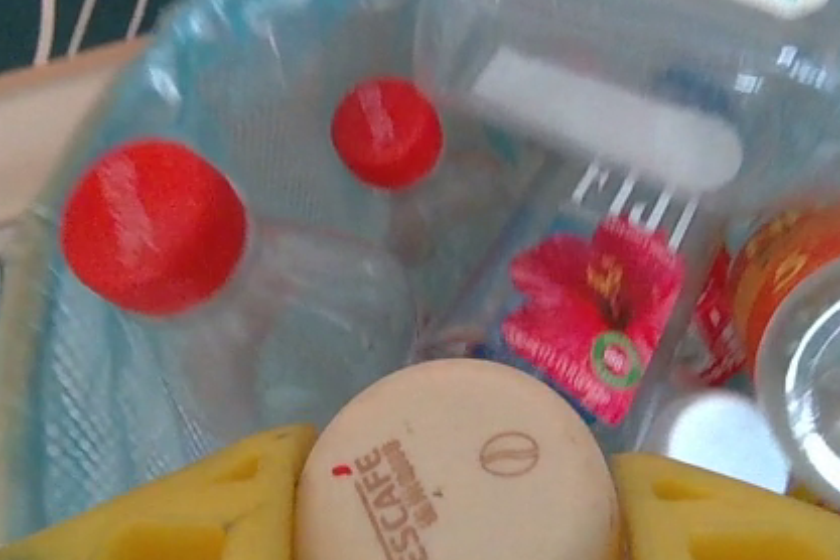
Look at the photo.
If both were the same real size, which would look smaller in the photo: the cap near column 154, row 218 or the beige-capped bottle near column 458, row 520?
The cap
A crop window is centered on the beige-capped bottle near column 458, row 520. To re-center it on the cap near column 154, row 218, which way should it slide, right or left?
Left
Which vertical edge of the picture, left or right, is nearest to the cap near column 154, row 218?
Left
